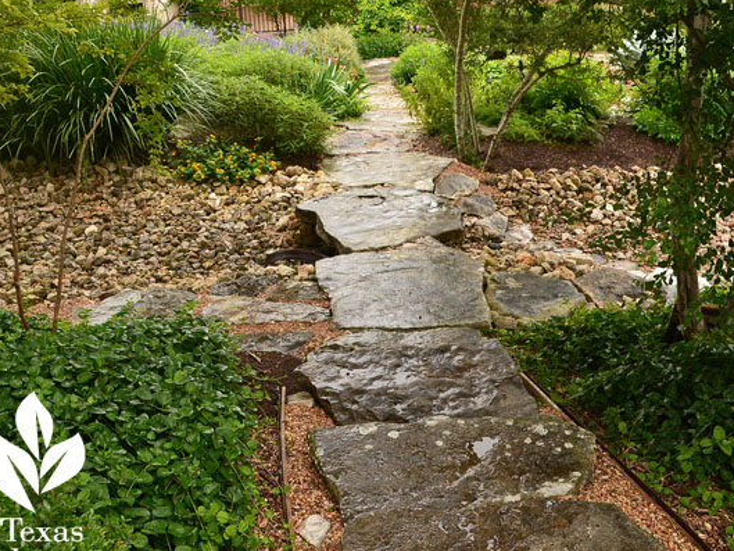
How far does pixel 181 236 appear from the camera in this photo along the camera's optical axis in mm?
6413

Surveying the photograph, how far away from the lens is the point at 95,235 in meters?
6.46

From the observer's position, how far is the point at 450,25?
7.36 metres

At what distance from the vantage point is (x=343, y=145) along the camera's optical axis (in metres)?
8.58

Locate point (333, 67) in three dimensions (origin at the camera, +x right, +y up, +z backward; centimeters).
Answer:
(-44, 278, -1021)

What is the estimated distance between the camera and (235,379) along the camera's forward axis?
3212 mm

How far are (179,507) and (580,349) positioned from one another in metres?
2.24

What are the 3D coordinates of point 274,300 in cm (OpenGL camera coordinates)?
(-59, -16, -498)

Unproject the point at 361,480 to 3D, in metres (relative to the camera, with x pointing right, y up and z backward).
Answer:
(-0.02, -0.72, -2.76)

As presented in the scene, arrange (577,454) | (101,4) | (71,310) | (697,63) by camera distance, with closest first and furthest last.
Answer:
1. (697,63)
2. (577,454)
3. (101,4)
4. (71,310)

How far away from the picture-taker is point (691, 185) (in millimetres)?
2595

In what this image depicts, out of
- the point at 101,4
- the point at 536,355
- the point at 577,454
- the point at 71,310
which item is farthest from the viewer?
the point at 71,310

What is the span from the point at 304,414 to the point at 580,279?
266 centimetres

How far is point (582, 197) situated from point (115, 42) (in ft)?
16.0

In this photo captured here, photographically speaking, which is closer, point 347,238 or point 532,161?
point 347,238

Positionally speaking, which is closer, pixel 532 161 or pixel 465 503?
pixel 465 503

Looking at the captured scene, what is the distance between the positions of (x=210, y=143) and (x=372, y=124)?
2722 mm

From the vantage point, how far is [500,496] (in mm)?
2650

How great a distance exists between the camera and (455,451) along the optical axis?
2.88 meters

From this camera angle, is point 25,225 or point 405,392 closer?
point 405,392

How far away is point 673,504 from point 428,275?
243 centimetres

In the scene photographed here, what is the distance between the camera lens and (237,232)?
6.48m

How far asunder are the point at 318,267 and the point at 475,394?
2101mm
